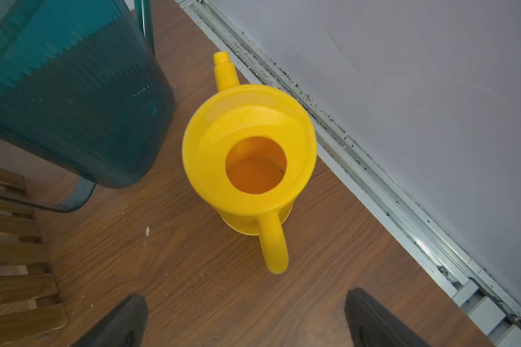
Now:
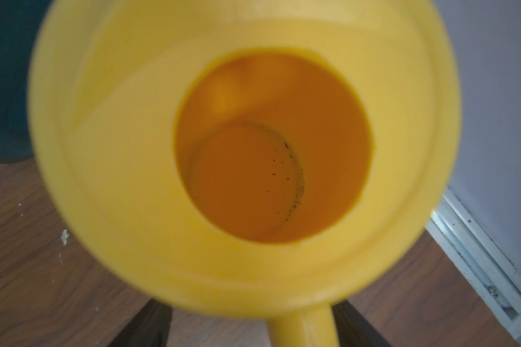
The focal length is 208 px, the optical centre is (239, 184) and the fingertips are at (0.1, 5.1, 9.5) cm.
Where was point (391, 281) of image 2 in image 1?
[355, 256]
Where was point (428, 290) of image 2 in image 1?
[383, 263]
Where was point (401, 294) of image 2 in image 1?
[363, 265]
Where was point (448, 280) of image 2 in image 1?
[397, 256]
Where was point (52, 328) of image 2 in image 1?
[140, 286]
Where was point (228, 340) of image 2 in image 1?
[251, 292]
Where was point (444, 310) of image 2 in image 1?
[395, 276]
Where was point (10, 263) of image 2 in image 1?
[116, 247]
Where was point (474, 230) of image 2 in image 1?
[432, 227]
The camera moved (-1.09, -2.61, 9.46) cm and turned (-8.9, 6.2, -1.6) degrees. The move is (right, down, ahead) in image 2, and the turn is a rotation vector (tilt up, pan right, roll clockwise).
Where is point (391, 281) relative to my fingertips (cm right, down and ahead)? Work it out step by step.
Match in image 1: (355, 256)
Lens distortion: small
With the camera's turn undone = (355, 256) rotated by (8.9, -6.2, 1.6) degrees = (322, 221)
Parallax in x = 322 − 391 = -69 px
Pixels from centre = 322 − 239 = 83 px
Depth = (focal length × move right − pixels from centre × move ahead) ÷ parallax = (208 × (-1.09) − 83 × 9.46) ÷ (-69) = (-226.72 − 785.18) ÷ (-69) = -1011.9 ÷ (-69) = 14.7 cm
Right of the camera ≈ 10.8 cm
Down from the camera ≈ 6.4 cm
Offset = (right, down, depth) − fingertips = (10.8, 6.4, 14.7) − (0.1, 5.1, 9.5) = (10.7, 1.3, 5.2) cm
Between the fingers? no
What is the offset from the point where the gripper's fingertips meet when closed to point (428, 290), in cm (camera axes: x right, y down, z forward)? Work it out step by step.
Match in image 1: (383, 263)
Lens distortion: small
With the camera's turn undone = (383, 263) rotated by (8.9, -6.2, 1.6) degrees = (345, 227)
Parallax in x = 345 − 428 = -83 px
Pixels from centre = 345 − 239 = 106 px
Depth = (focal length × move right − pixels from centre × move ahead) ÷ parallax = (208 × (-1.09) − 106 × 9.46) ÷ (-83) = (-226.72 − 1002.76) ÷ (-83) = -1229.48 ÷ (-83) = 14.8 cm
Right of the camera ≈ 13.5 cm
Down from the camera ≈ 7.1 cm
Offset = (right, down, depth) − fingertips = (13.5, 7.1, 14.8) − (0.1, 5.1, 9.5) = (13.4, 2.0, 5.3) cm
Between the fingers? no
